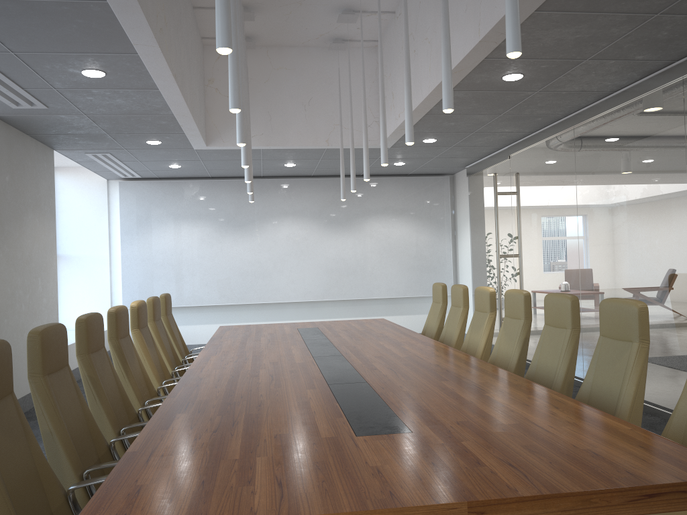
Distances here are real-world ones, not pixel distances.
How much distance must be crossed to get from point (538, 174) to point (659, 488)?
23.4ft

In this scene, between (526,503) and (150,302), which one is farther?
(150,302)

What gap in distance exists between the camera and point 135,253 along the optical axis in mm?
11499

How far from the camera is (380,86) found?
5748mm

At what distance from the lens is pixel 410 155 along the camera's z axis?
10165mm

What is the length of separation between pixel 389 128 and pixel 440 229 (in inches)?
170

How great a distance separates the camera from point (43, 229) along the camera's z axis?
818cm

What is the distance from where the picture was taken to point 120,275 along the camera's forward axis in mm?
11648

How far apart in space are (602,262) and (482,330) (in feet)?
6.95

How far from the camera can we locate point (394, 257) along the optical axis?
1217cm

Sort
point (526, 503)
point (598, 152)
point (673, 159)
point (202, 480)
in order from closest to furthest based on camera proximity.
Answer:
point (526, 503) < point (202, 480) < point (673, 159) < point (598, 152)

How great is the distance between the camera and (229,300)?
11719 millimetres

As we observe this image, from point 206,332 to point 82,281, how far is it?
101 inches

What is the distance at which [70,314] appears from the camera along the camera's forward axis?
1148 centimetres

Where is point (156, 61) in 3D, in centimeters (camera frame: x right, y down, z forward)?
(-161, -169, 513)

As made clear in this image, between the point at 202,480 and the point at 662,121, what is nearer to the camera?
the point at 202,480

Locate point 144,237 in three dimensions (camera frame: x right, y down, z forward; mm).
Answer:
(-3853, -396, 11523)

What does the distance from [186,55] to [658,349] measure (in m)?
5.96

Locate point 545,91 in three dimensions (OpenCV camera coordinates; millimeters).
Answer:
(2207, -1818, 6513)

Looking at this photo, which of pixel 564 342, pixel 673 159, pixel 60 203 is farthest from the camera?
pixel 60 203

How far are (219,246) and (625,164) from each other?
7.62m

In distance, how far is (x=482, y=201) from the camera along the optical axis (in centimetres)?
1088

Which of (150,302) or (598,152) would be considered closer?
(150,302)
